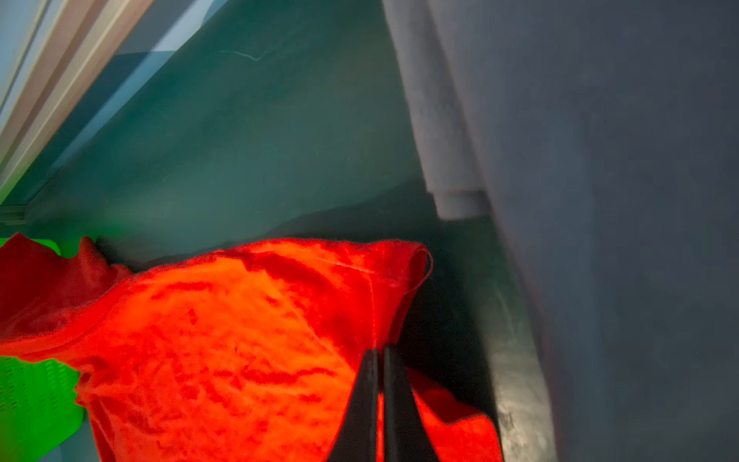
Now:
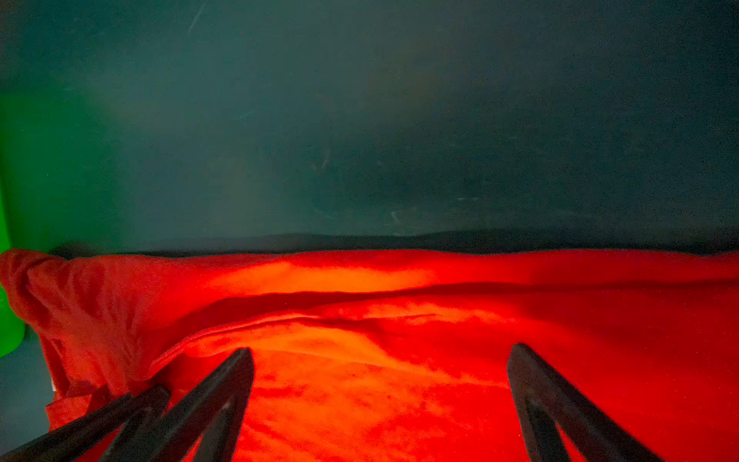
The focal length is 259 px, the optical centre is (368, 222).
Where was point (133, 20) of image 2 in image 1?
[132, 208]
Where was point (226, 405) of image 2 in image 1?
on the gripper
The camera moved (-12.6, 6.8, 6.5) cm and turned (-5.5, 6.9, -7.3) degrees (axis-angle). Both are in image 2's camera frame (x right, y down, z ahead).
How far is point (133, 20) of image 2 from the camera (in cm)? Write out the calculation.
In image 1: (132, 208)
Lens distortion: small, but non-square pixels can throw off triangulation
Depth ~ 20.3 cm
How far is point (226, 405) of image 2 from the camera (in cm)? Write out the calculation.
In image 1: it moves with the camera, so can't triangulate
Depth ~ 8.1 cm
